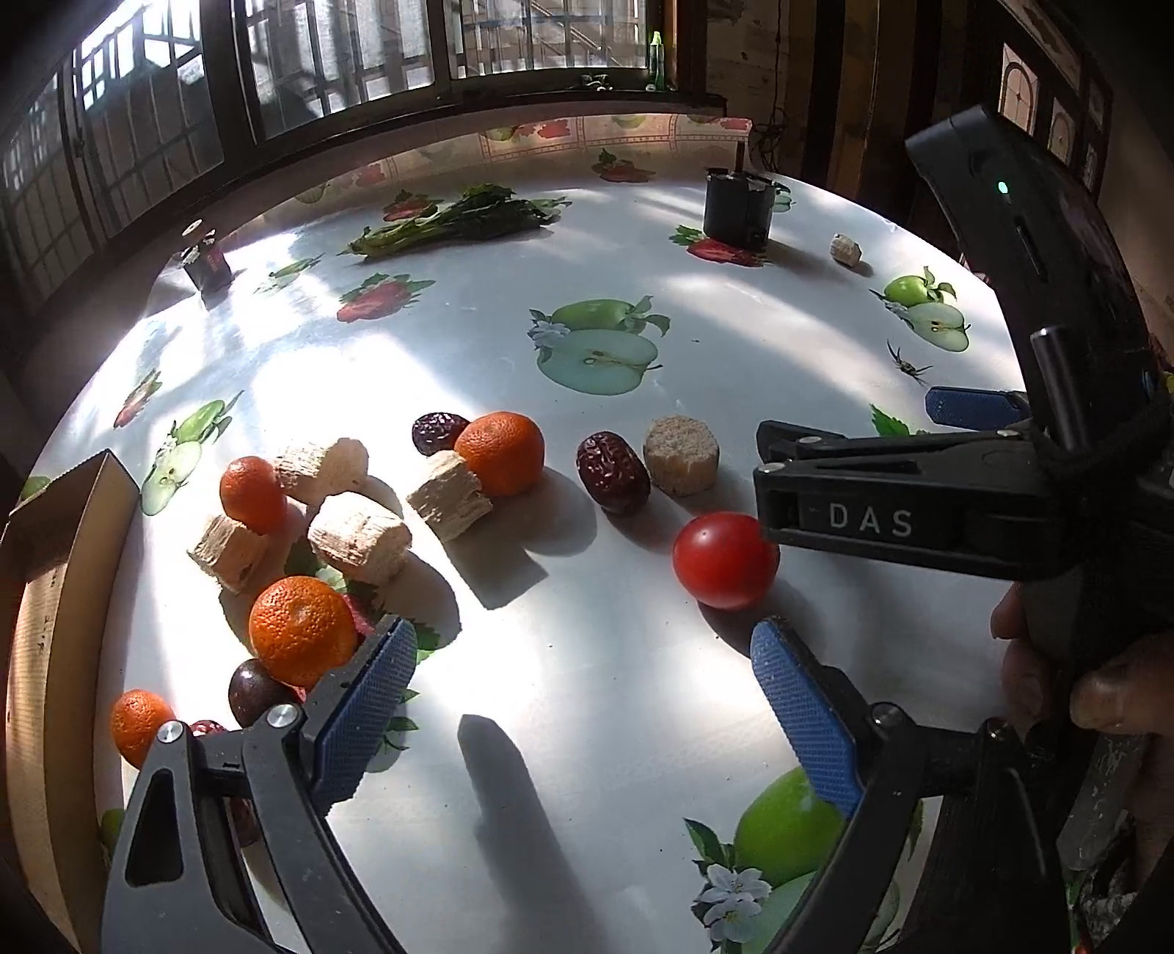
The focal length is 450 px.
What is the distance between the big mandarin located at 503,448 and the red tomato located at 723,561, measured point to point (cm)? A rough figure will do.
8
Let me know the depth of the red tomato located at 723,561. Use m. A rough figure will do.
0.12
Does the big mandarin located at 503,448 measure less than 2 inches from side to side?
yes
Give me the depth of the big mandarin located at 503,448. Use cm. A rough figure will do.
15
